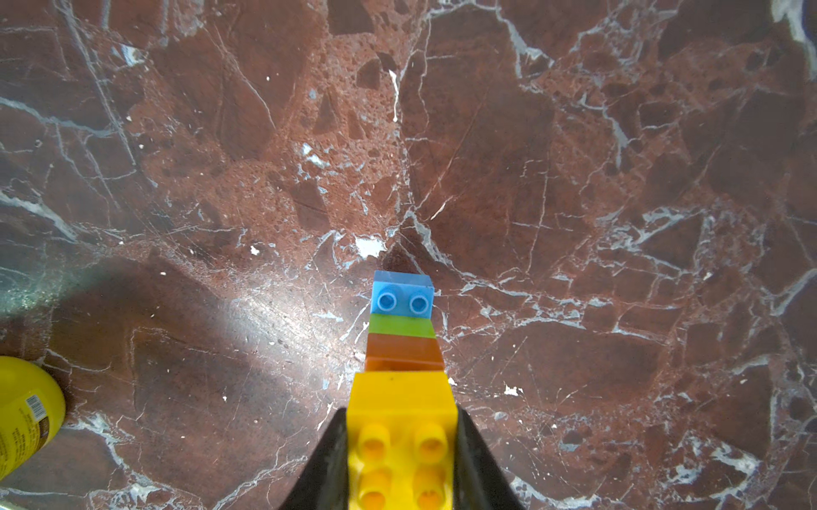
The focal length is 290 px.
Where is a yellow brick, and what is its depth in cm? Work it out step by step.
Position in the image: (401, 413)
Edge pixels: (348, 440), (455, 440)
Apparent size = 455 − 348 = 107 px
True size ≈ 3.1 cm
Depth = focal length × true size / apparent size = 290 × 3.1 / 107 = 8.4 cm
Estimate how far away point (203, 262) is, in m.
0.20
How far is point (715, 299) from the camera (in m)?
0.22
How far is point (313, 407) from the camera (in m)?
0.23
